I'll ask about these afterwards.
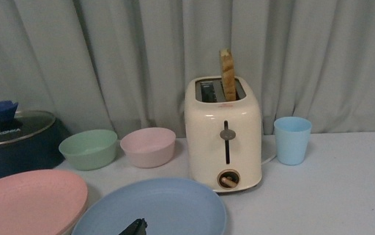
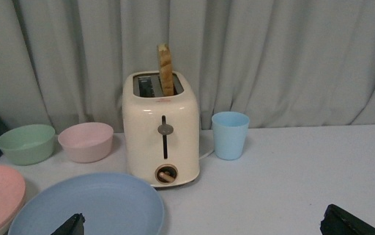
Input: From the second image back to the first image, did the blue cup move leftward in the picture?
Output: No.
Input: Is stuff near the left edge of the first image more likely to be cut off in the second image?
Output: Yes.
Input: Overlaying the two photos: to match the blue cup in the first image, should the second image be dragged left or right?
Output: Right.
